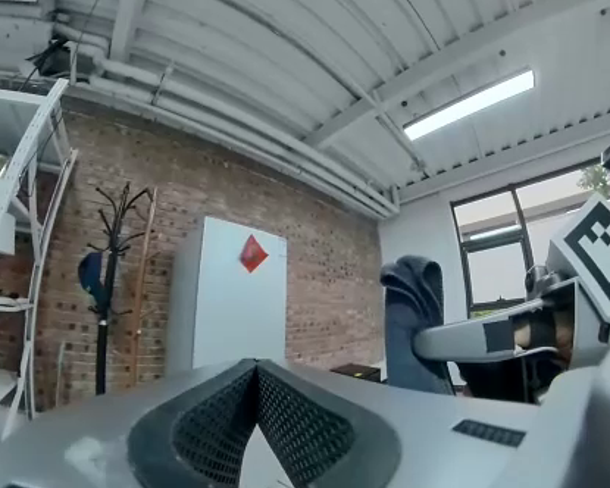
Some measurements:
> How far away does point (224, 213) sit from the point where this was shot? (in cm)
Depth: 169.8 centimetres.
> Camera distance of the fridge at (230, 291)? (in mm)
Close to 960 millimetres.
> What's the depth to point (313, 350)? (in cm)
Depth: 212.4 centimetres.
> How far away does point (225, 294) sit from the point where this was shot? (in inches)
About 37.0 inches from the camera.
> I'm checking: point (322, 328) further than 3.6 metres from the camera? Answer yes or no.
No.
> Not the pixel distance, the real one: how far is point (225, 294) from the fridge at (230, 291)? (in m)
My estimate is 0.027 metres.
